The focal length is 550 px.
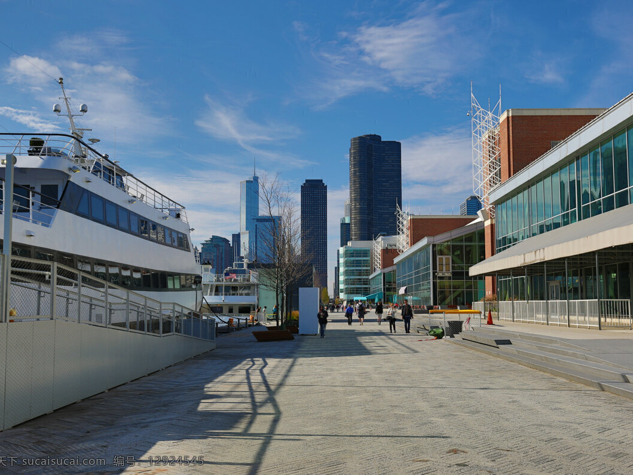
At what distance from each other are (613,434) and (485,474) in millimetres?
2432

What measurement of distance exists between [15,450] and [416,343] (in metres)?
18.3

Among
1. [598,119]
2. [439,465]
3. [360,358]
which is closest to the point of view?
[439,465]

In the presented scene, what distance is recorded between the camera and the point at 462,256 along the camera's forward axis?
58.6 m

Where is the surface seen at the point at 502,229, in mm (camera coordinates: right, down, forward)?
(12548, -541, 37232)

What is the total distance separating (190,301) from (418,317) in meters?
20.7

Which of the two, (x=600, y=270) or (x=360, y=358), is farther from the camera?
(x=600, y=270)

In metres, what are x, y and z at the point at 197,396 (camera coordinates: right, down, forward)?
(-2.20, 2.95, 10.31)

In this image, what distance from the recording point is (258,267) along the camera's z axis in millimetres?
42925

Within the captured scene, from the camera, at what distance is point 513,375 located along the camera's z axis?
1215 centimetres

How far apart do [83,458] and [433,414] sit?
4.75m

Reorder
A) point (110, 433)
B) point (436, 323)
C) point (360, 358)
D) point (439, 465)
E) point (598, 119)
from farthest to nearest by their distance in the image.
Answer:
point (436, 323), point (598, 119), point (360, 358), point (110, 433), point (439, 465)

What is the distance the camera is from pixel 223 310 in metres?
69.7

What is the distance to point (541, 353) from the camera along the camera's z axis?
1374 centimetres

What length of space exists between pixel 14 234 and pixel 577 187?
22.8 meters

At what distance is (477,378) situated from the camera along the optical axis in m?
11.8

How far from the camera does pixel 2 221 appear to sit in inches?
561

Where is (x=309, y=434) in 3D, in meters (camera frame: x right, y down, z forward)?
(-0.08, 2.52, 7.12)

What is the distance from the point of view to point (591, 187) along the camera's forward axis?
2402 centimetres

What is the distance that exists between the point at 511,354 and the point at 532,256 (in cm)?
968

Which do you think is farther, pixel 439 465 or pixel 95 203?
pixel 95 203

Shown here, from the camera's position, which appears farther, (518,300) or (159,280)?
(518,300)

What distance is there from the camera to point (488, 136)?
52203mm
